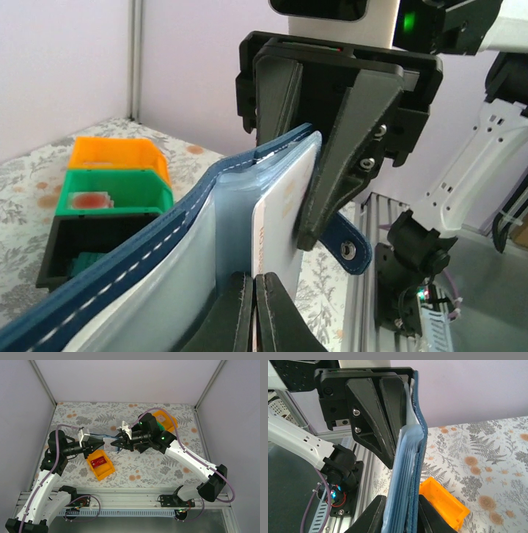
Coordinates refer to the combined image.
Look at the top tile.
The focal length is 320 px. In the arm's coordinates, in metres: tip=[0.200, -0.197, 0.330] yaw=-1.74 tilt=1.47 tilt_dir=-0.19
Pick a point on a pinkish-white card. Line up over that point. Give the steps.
Pinkish-white card: at (281, 212)
Spot straight below the gripper: (255, 289)
Offset right in the image ≈ 0.007 m
Offset up in the image ≈ 0.022 m
Image right, in the arm's axes = (cos(yaw), sin(yaw)) = (cos(-1.74), sin(-1.74)) = (-0.168, -0.986)
Image up, in the arm's axes = (-sin(yaw), cos(yaw)) = (0.986, -0.168)
Move = offset right * image right + offset up * image up = 0.007 * (-0.168, -0.986) + 0.022 * (0.986, -0.168) = (0.021, -0.011) m
Target = tip + move = (0.200, -0.197) + (0.021, -0.011) = (0.221, -0.208) m
Length of the move = sqrt(0.021^2 + (-0.011)^2) = 0.024 m
Lined up before moving (within 0.02 m)? 0.024 >= 0.02, so no
